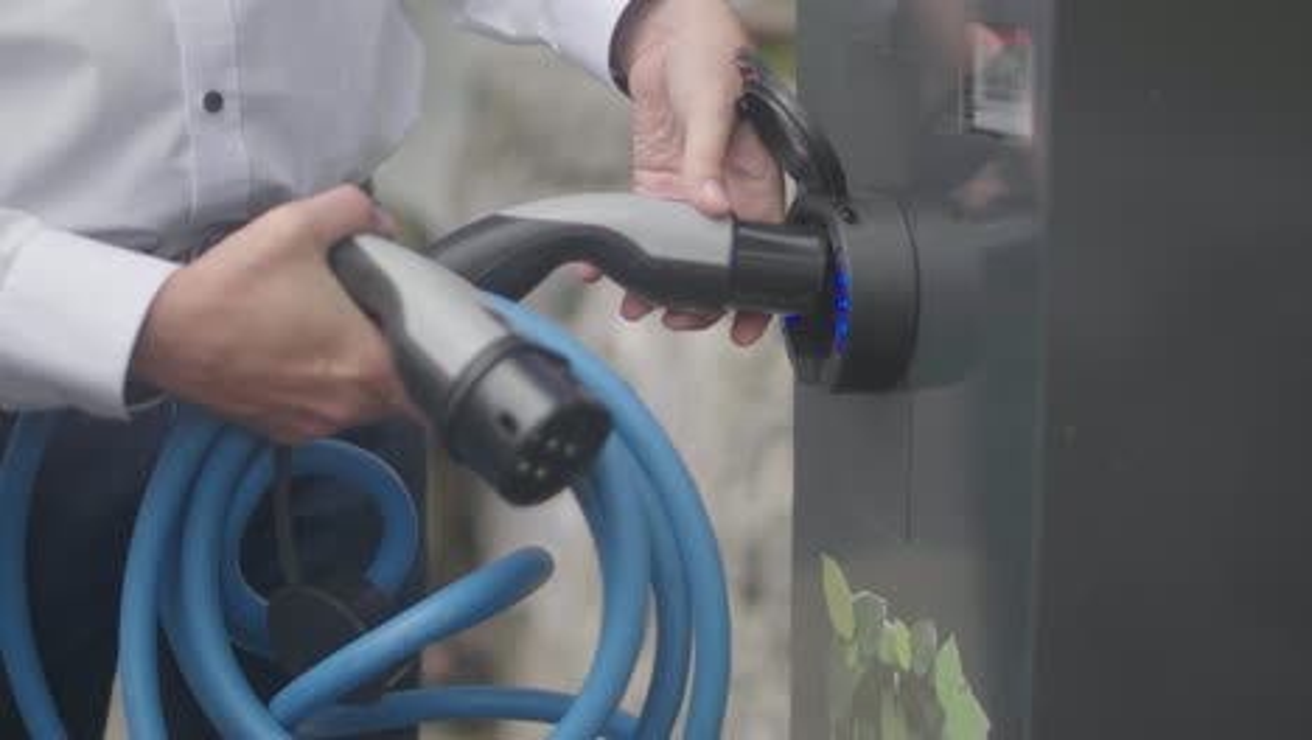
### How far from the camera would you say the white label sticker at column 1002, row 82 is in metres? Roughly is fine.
approx. 1.5 m

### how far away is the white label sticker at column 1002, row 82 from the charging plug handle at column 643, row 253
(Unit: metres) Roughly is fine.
approx. 0.2 m

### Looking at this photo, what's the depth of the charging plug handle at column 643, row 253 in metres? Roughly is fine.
approx. 1.5 m

